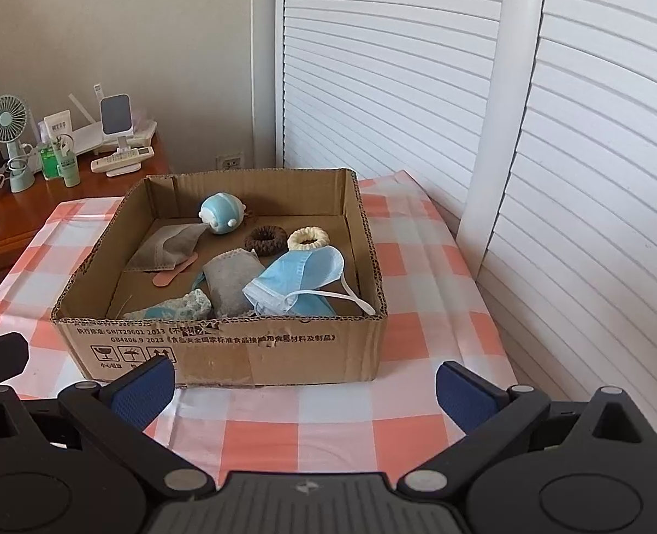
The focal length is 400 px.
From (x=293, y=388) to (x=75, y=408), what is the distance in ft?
0.849

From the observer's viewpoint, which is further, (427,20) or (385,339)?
(427,20)

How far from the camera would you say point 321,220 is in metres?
0.491

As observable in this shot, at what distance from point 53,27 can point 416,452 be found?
3.564 feet

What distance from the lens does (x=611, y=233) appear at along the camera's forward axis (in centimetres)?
30.1

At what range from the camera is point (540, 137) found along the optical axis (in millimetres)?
349

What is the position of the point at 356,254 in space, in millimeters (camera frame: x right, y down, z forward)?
(29, -13, 411)

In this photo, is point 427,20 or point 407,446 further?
point 427,20

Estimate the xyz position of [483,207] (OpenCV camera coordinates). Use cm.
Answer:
(18.0, -6.9, 44.5)

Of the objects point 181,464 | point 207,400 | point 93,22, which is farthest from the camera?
point 93,22

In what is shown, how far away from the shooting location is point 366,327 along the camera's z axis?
0.912 feet

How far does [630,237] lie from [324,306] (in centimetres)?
27.3

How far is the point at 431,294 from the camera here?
40.7cm

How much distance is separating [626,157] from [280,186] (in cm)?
37.4

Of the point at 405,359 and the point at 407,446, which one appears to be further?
the point at 405,359

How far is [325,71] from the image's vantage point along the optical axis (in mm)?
777

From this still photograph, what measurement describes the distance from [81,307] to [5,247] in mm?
443

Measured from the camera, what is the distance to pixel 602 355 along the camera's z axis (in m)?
0.333

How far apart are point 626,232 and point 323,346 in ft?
0.915

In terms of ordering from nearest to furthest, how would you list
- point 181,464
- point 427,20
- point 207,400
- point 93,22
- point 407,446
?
point 181,464 < point 407,446 < point 207,400 < point 427,20 < point 93,22

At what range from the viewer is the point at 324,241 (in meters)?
0.429

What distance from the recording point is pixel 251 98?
1.050m

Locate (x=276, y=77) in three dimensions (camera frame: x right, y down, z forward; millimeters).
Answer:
(-136, -510, 1008)
